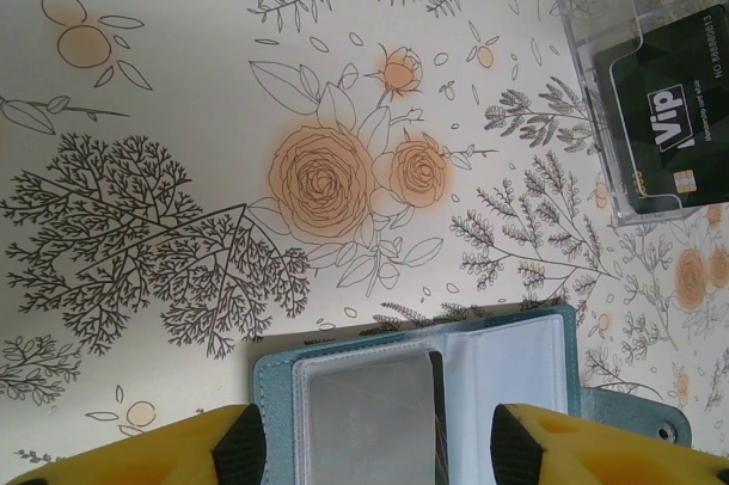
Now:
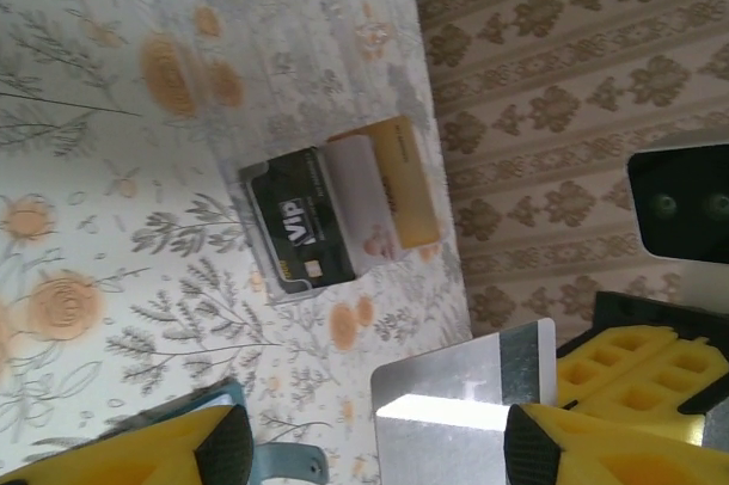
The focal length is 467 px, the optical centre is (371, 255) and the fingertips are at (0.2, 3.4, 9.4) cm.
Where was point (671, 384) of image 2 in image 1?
out of view
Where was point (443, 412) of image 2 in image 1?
out of view
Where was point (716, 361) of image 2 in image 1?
out of view
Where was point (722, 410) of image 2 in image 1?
out of view
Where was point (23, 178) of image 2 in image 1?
[399, 29]
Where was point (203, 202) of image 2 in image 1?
[557, 88]
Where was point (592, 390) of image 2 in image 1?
out of view
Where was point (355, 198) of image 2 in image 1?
out of view
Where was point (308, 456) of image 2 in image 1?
[658, 417]
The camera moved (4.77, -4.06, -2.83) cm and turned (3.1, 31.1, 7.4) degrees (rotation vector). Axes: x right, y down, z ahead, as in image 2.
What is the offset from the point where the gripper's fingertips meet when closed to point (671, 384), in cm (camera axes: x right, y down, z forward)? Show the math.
Match in image 1: out of view, so can't triangulate
Depth: about 12.9 cm
Right of the camera = (x - centre x) * depth / focal length = (671 - 371) * 12.9 / 467 = 8.3 cm
Down from the camera = (y - centre y) * depth / focal length = (384 - 255) * 12.9 / 467 = 3.6 cm
Offset = (right, down, depth) - fingertips = (8.3, 3.6, 12.9) - (0.2, 3.4, 9.4) = (8.1, 0.2, 3.5) cm
Between the fingers? no
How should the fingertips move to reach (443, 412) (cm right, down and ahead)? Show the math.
Match in image 1: out of view, so can't triangulate
Depth: about 11.1 cm
Right of the camera = (x - centre x) * depth / focal length = (443 - 371) * 11.1 / 467 = 1.7 cm
Down from the camera = (y - centre y) * depth / focal length = (412 - 255) * 11.1 / 467 = 3.7 cm
Offset = (right, down, depth) - fingertips = (1.7, 3.7, 11.1) - (0.2, 3.4, 9.4) = (1.5, 0.3, 1.7) cm
Between the fingers? maybe
